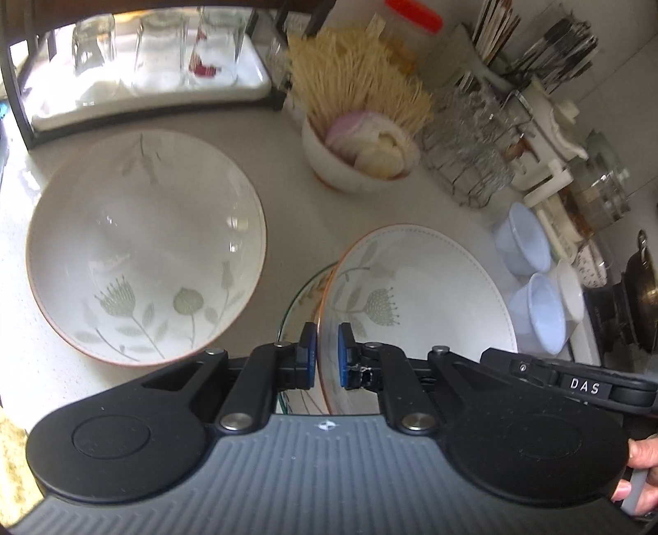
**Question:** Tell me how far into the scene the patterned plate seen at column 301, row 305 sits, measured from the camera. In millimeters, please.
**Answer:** Close to 220 mm.

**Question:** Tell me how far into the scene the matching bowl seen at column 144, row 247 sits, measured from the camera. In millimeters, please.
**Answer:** Close to 208 mm.

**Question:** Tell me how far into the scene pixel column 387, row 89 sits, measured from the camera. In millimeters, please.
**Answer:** Close to 264 mm.

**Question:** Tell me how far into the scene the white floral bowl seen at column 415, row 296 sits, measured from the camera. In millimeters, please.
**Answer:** Close to 222 mm.

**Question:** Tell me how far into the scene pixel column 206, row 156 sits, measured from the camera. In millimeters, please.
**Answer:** Close to 229 mm.

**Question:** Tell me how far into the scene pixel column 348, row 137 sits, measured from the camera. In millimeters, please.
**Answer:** Close to 230 mm.

